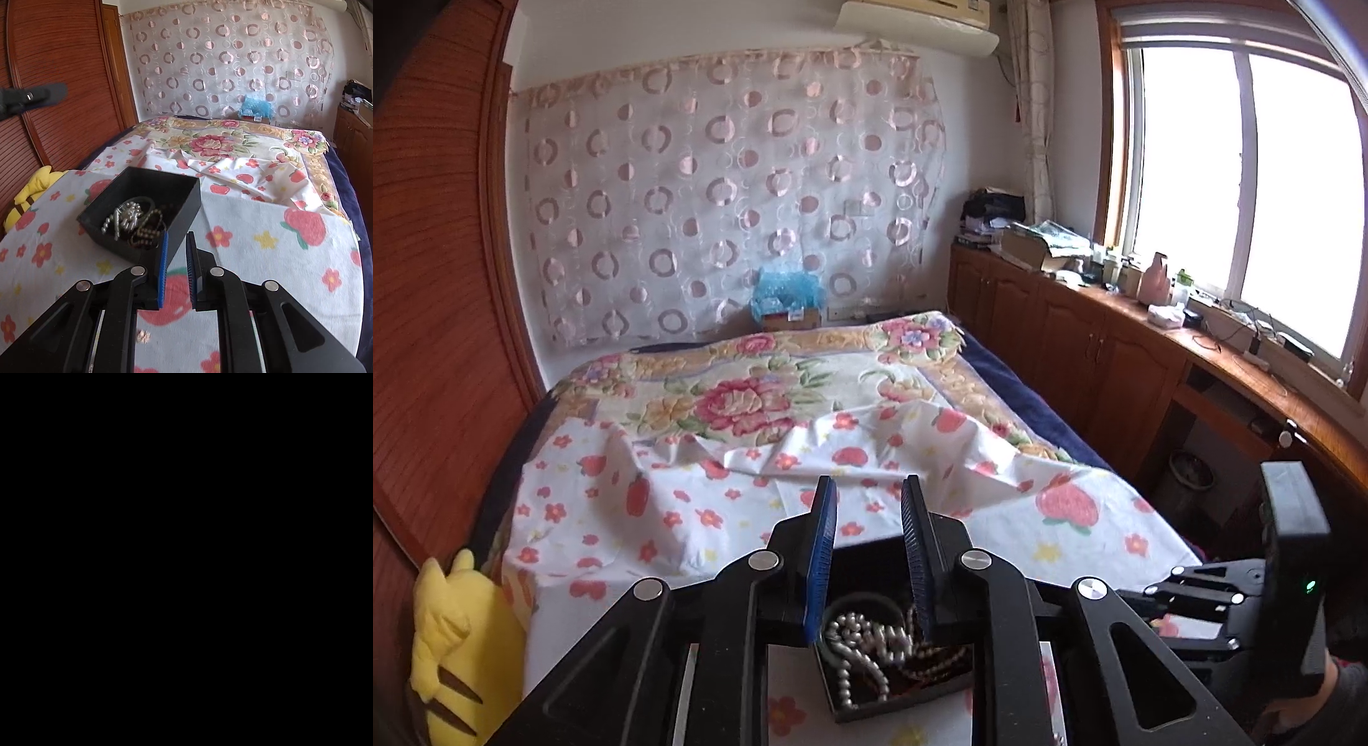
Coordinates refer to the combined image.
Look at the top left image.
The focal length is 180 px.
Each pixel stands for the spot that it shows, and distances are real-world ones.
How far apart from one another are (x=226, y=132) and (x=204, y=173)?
512 millimetres

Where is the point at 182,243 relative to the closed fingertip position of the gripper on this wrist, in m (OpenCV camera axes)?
(0.001, 0.034, 0.101)

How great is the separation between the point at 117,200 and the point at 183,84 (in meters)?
1.964

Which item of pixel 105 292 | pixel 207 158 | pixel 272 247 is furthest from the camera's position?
pixel 207 158

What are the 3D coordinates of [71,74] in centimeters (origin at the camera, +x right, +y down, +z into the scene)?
(-67.8, -68.8, 73.6)

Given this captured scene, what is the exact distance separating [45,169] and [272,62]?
2.056 metres

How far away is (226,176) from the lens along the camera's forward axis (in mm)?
767

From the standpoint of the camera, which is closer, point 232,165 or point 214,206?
point 214,206

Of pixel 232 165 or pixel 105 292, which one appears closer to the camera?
pixel 105 292

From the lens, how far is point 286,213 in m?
0.245

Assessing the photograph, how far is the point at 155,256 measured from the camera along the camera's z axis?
0.089 m

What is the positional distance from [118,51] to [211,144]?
1.767 m

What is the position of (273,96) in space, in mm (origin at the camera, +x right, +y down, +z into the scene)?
(949, -977, 1571)

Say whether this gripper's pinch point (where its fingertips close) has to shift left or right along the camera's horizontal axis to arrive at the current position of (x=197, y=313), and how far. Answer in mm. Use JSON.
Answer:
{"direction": "right", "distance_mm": 19}

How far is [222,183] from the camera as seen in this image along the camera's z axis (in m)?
0.734

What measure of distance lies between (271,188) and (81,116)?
1129 millimetres

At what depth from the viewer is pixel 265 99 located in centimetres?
163.5

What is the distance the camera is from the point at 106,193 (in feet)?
0.817

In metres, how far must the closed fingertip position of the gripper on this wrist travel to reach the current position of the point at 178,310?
0.098

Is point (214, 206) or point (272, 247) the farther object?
point (214, 206)

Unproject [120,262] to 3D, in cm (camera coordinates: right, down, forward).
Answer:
(-8.8, 10.2, 21.1)

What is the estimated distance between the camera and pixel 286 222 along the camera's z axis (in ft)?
0.760

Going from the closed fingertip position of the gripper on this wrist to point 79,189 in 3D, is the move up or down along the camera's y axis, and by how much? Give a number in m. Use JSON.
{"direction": "up", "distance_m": 0.036}

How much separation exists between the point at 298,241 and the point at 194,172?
25.15 inches

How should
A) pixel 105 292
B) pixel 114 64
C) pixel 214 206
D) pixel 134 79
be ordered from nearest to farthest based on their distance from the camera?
pixel 105 292 < pixel 214 206 < pixel 114 64 < pixel 134 79

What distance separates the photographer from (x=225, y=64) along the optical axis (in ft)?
5.007

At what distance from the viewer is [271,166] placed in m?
0.763
